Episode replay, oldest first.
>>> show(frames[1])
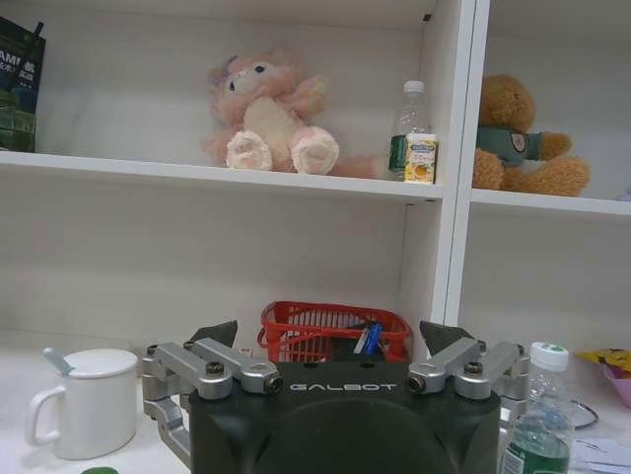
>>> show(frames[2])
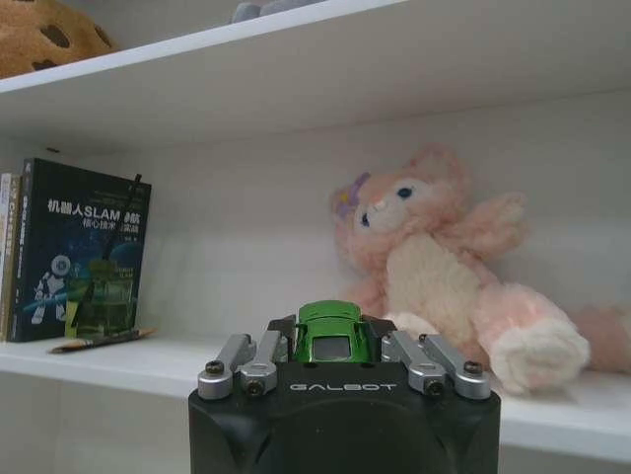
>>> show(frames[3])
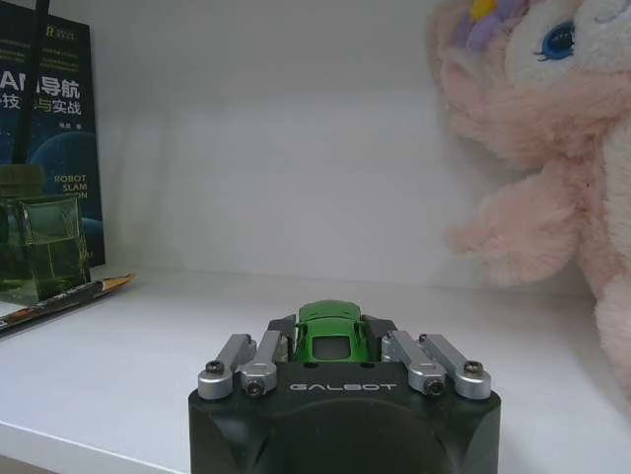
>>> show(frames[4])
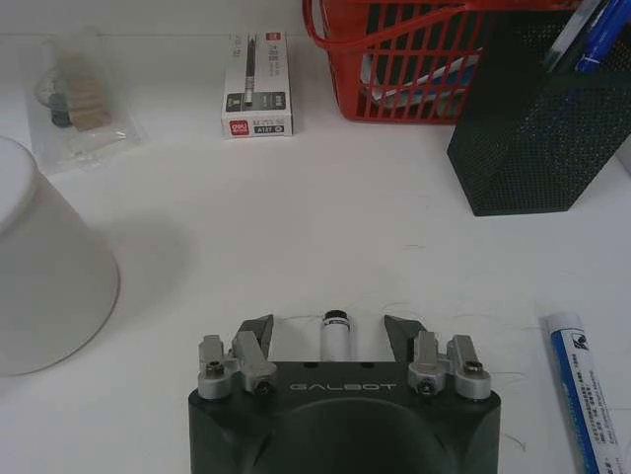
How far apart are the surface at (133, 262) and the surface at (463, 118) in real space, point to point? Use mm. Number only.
254
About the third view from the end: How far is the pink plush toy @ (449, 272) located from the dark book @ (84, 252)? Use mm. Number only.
538
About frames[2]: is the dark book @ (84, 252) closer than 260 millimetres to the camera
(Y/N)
N
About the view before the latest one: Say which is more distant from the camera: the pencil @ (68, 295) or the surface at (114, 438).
pencil @ (68, 295)
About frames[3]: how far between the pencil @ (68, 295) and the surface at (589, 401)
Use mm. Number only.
349
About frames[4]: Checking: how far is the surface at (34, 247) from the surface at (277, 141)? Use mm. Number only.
201
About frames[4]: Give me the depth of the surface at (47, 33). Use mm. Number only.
435
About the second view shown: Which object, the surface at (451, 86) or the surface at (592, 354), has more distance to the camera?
surface at (451, 86)
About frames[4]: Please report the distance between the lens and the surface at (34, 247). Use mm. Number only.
172
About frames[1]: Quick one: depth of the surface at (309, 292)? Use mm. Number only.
790
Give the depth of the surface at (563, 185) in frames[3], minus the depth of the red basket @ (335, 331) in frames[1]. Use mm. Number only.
-376
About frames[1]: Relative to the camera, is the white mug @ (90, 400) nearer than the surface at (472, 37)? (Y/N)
Y
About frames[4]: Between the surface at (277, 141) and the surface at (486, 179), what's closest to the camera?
surface at (486, 179)
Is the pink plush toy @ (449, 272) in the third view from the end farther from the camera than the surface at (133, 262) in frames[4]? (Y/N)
Y
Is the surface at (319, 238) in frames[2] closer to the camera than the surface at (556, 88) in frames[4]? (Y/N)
N
